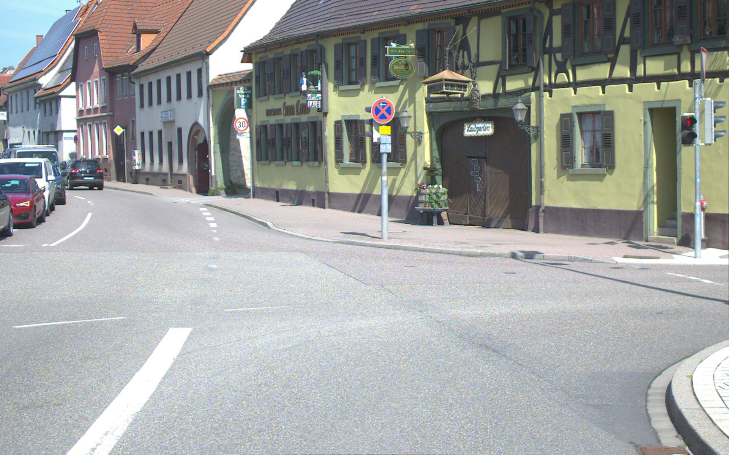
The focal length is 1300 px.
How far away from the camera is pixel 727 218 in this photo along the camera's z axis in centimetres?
2883

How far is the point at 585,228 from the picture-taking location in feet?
108

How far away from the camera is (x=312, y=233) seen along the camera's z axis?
3461 centimetres

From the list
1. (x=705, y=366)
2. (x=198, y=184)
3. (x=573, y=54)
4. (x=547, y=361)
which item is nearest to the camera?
(x=705, y=366)

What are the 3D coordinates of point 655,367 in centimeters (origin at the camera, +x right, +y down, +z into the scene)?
(263, 129, 1168)

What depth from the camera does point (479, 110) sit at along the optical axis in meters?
36.3

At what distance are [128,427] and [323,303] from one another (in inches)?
353

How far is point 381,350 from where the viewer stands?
1281 centimetres

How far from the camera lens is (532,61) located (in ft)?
124

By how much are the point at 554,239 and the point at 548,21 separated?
232 inches

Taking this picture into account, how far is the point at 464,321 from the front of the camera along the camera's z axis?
15.5 metres

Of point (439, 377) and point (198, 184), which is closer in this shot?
point (439, 377)

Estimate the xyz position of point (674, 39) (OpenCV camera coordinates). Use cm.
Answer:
(724, -423, 3016)

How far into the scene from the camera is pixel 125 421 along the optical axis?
29.1 feet

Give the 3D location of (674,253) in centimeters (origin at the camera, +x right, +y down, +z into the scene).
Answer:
(680, 66, 2835)

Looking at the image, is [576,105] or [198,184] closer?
[576,105]

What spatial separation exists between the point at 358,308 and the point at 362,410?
7641mm

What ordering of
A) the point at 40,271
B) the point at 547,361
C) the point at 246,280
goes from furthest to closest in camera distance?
the point at 40,271, the point at 246,280, the point at 547,361

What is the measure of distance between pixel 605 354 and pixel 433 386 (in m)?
2.66

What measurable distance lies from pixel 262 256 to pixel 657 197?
31.5 ft

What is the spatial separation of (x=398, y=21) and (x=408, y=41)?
850mm

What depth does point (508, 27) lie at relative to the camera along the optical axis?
1399 inches

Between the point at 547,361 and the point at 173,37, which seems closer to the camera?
the point at 547,361
